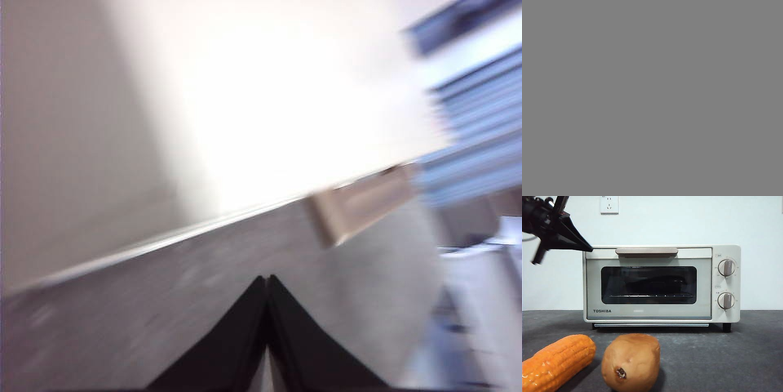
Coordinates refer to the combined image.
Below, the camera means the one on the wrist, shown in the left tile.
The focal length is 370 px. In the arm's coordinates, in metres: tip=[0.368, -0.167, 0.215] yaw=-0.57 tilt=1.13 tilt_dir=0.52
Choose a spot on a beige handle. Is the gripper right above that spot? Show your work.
Beige handle: at (363, 205)
Where the gripper would land: (60, 360)
Gap right in the image ≈ 0.071 m
Gap up in the image ≈ 0.061 m
Image right, in the arm's axes = (cos(yaw), sin(yaw)) = (cos(-0.57), sin(-0.57)) = (0.842, -0.540)
Image up, in the arm's axes = (-sin(yaw), cos(yaw)) = (0.540, 0.842)
Move = gap right * image right + gap up * image up = 0.071 * (0.842, -0.540) + 0.061 * (0.540, 0.842) = (0.093, 0.013) m
Goal = tip + move = (0.368, -0.167) + (0.093, 0.013) = (0.461, -0.154) m
Distance to move = sqrt(0.093^2 + 0.013^2) = 0.094 m
Lined up (within 0.02 m)? 0.094 >= 0.02, so no
